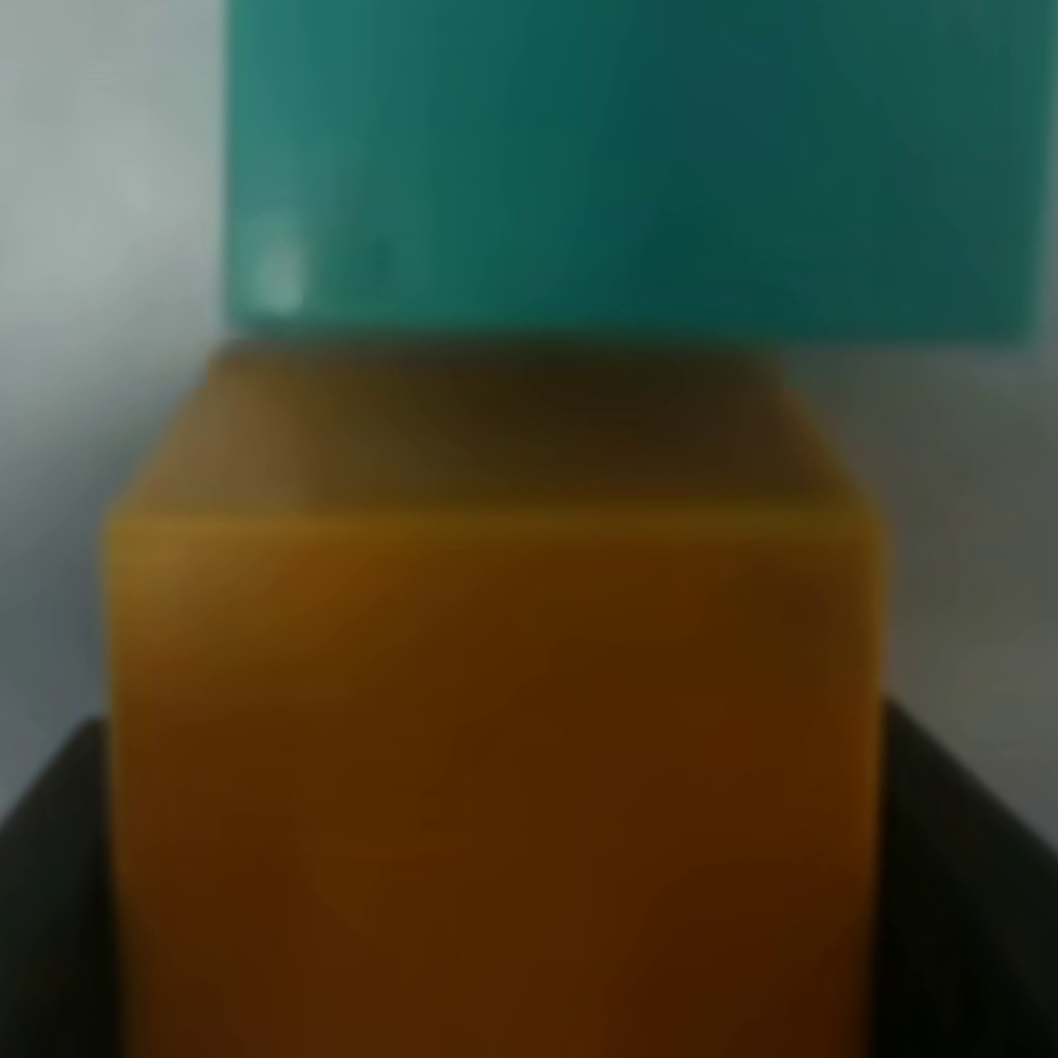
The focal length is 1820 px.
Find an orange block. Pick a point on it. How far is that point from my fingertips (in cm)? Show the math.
Where the fingertips would meet: pixel (442, 795), depth: about 12.0 cm
Orange block: pixel (496, 639), depth: about 9.8 cm
Forward = object depth - fingertip depth = 9.8 - 12.0 = -2.2 cm
Right of the fingertips: about 0.2 cm
Down from the fingertips: about -1.4 cm
Distance = sqrt(forward^2 + right^2 + down^2) = sqrt((-2.2)^2 + 0.2^2 + (-1.4)^2) = 2.6 cm
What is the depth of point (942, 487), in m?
0.13
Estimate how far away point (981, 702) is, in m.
0.13
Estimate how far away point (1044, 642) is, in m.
0.13
